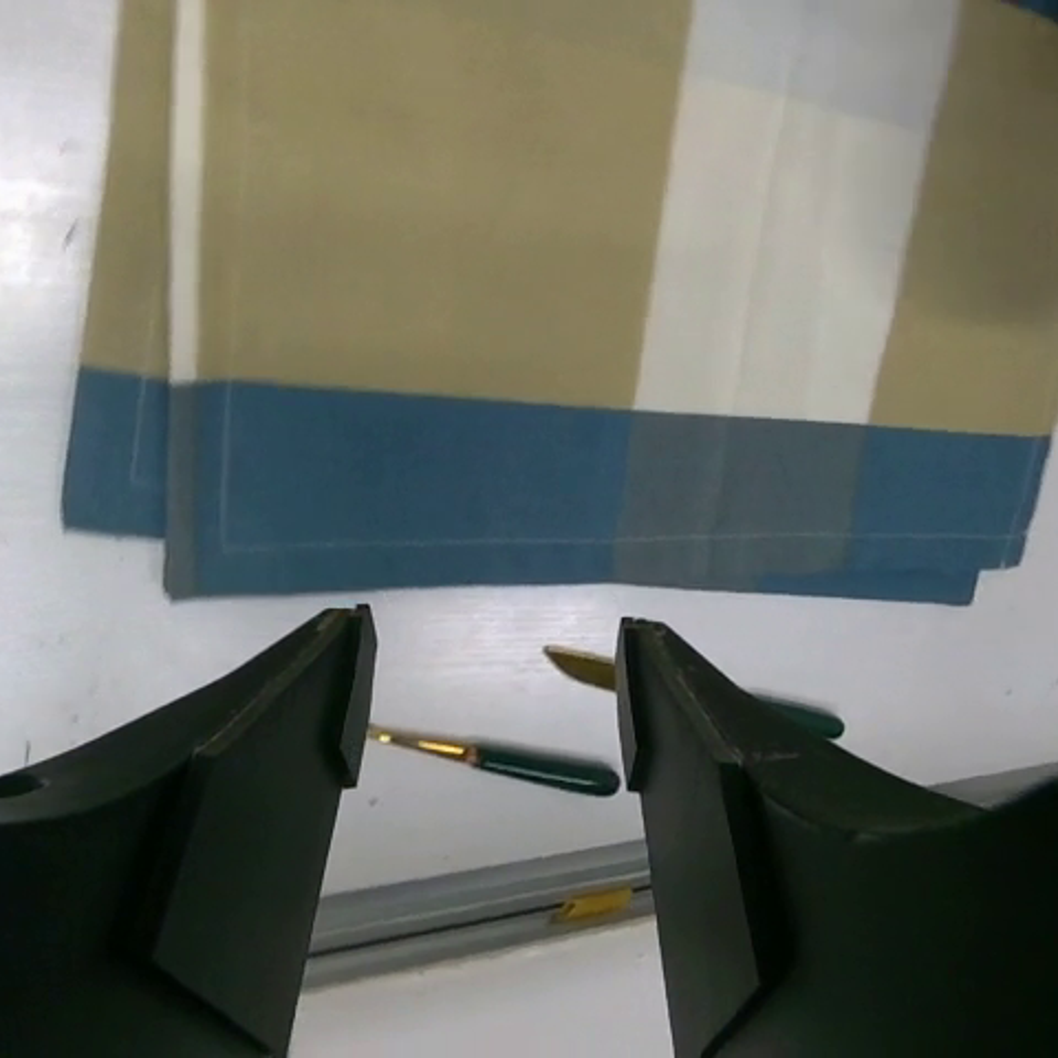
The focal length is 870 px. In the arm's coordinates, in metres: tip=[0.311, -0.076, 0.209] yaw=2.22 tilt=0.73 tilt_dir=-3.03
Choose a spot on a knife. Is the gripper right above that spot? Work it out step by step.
Knife: at (585, 666)
Where the gripper would land: (291, 451)
Offset right in the picture ≈ 0.129 m
Offset up in the picture ≈ -0.112 m
Picture right, in the arm's axes = (cos(yaw), sin(yaw)) = (cos(2.22), sin(2.22)) = (-0.605, 0.797)
Picture up, in the arm's axes = (-sin(yaw), cos(yaw)) = (-0.797, -0.605)
Move = offset right × picture right + offset up × picture up = 0.129 × (-0.605, 0.797) + (-0.112) × (-0.797, -0.605) = (0.011, 0.171) m
Target = tip + move = (0.311, -0.076) + (0.011, 0.171) = (0.322, 0.095) m
Length of the move = √(0.011² + 0.171²) = 0.171 m
Lined up (within 0.02 m)? 0.171 ≥ 0.02, so no
